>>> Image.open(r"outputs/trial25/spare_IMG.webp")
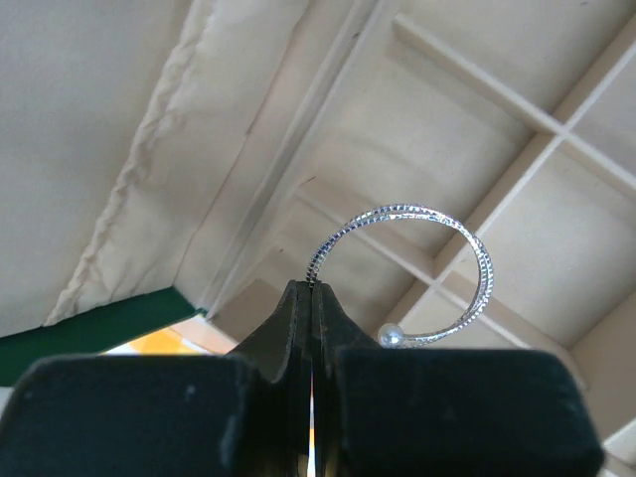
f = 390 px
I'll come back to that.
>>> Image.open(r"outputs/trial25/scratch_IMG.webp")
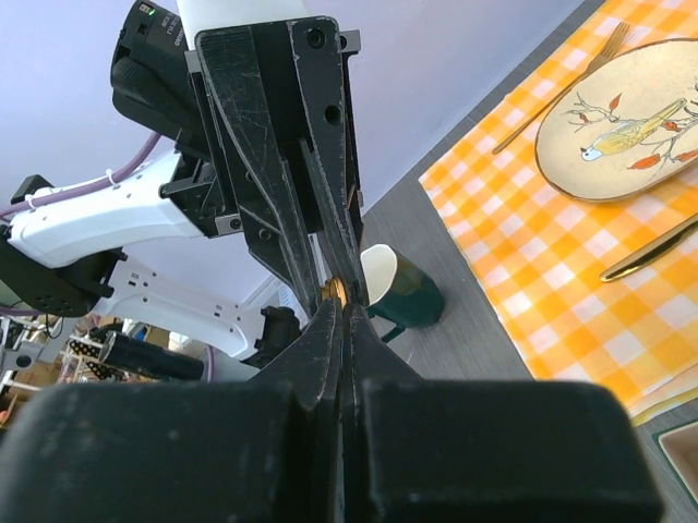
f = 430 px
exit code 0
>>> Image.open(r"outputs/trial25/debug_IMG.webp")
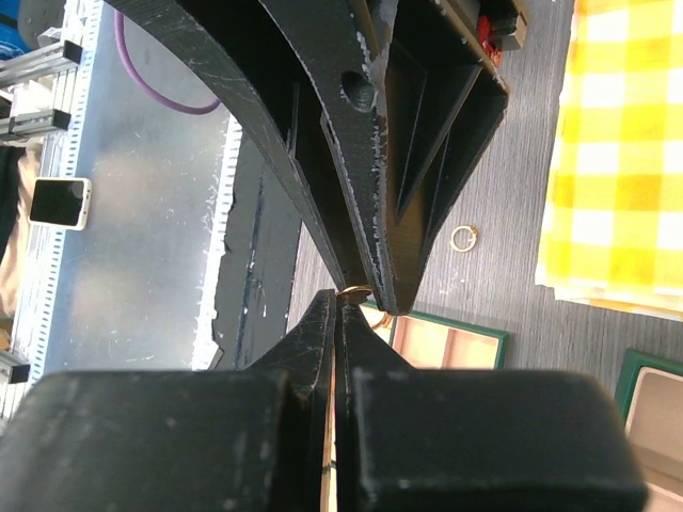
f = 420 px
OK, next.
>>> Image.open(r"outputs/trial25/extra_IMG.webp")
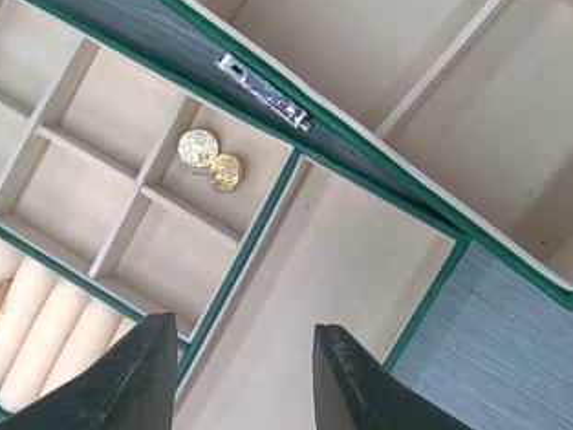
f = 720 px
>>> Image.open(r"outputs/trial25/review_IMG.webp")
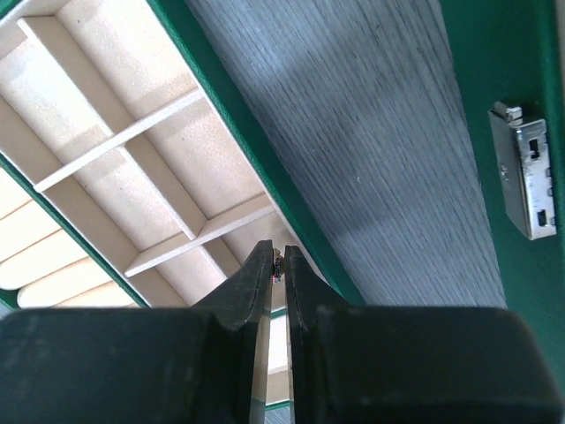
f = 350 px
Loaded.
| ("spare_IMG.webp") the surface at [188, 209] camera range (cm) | 15 |
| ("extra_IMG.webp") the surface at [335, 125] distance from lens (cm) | 22 |
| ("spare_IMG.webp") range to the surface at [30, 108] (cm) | 9 |
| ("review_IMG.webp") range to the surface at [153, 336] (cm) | 3 |
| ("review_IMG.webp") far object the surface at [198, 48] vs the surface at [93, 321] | surface at [198, 48] |
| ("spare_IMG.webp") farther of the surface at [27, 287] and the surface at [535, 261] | surface at [535, 261] |
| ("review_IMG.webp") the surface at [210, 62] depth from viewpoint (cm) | 11 |
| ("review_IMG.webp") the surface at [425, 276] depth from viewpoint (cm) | 17 |
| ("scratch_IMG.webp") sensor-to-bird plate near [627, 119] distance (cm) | 47 |
